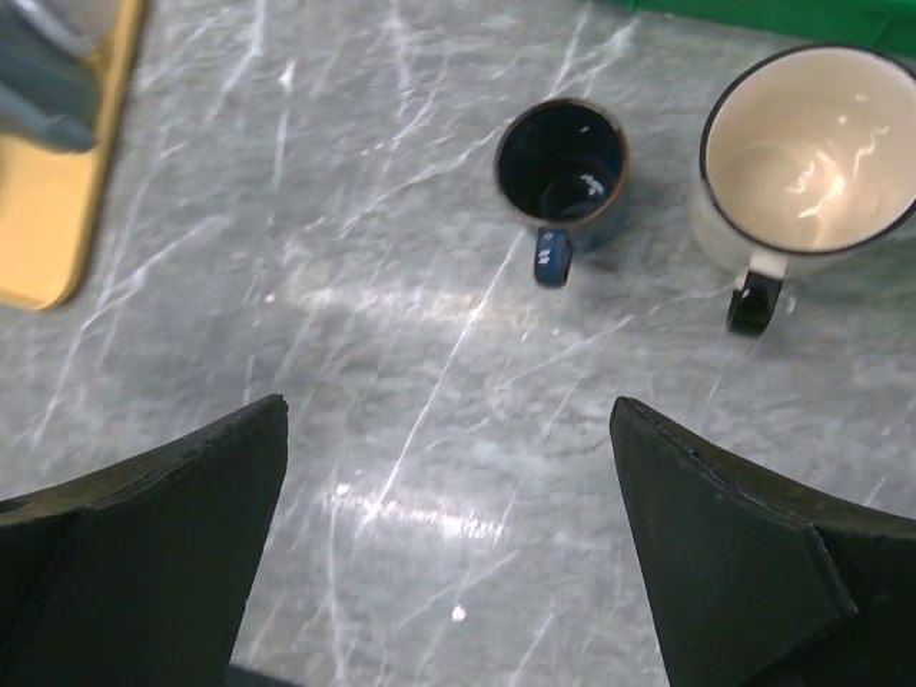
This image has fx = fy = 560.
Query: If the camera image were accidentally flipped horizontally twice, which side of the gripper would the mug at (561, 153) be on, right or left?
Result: right
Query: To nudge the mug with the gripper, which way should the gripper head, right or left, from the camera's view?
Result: right
